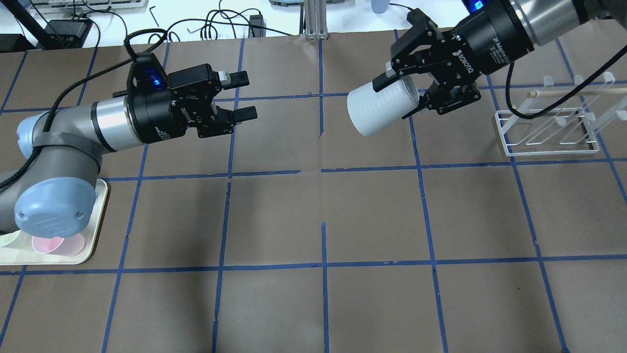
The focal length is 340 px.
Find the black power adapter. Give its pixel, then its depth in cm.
(257, 20), 121.7 cm
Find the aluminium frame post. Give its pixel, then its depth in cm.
(315, 11), 96.8 cm
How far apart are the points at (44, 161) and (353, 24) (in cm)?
103.7
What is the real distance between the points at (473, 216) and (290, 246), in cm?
44.0
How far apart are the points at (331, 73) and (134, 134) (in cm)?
65.7
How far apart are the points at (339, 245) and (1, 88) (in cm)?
114.5
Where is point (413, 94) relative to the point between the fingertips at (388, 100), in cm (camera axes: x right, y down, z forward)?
3.3, -0.6, -1.3
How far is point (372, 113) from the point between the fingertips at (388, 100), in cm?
3.9
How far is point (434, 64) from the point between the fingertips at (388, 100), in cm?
8.8
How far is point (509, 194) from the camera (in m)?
0.832
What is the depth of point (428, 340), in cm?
70.9
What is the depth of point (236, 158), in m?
0.912
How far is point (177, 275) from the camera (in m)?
0.796
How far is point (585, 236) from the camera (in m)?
0.779
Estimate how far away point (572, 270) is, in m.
0.750
